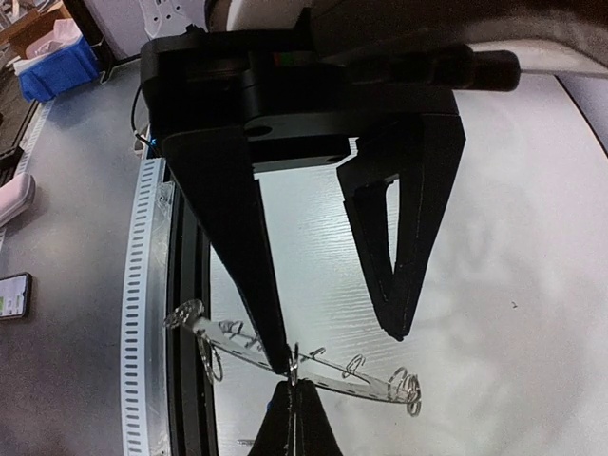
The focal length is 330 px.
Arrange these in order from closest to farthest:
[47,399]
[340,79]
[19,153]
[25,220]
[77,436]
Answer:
[340,79] < [77,436] < [47,399] < [25,220] < [19,153]

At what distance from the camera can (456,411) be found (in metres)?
0.287

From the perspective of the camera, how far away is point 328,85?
0.079m

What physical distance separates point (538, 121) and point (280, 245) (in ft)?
1.637

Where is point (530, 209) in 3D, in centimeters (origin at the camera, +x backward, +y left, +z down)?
(-37.7, -33.3, -2.7)

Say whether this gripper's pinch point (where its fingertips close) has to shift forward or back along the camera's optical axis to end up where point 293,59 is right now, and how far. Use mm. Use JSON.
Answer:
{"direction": "back", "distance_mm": 17}

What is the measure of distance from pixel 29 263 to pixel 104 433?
321mm

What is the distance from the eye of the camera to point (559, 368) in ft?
0.927

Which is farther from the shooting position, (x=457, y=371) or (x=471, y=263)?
(x=471, y=263)

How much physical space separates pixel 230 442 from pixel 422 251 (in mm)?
324

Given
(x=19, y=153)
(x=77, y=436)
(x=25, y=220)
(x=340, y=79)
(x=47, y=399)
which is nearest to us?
(x=340, y=79)

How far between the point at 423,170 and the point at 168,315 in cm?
36.6

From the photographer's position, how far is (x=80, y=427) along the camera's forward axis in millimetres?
312

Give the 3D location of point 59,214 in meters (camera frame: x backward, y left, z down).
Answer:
(-0.468, 0.416, -0.026)

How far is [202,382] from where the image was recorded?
33.5 cm

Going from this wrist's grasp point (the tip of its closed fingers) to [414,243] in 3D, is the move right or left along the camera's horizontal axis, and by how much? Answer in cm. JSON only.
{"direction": "right", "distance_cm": 3.8}

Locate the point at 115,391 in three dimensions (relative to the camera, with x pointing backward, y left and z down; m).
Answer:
(-0.334, 0.230, 0.208)

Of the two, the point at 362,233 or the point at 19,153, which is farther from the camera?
the point at 19,153

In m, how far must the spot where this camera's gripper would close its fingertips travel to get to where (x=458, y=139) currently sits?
0.098

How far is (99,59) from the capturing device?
1.987 ft

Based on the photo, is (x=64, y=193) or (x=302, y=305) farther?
(x=64, y=193)

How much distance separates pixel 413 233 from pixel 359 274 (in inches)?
10.96

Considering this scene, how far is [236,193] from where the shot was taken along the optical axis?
80 mm

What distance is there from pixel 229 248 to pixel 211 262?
1.081 feet

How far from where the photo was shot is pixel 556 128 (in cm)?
43.4

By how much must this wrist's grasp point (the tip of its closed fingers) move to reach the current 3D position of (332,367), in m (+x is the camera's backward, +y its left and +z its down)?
(-0.236, -0.040, 0.098)

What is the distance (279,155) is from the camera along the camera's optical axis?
116 millimetres
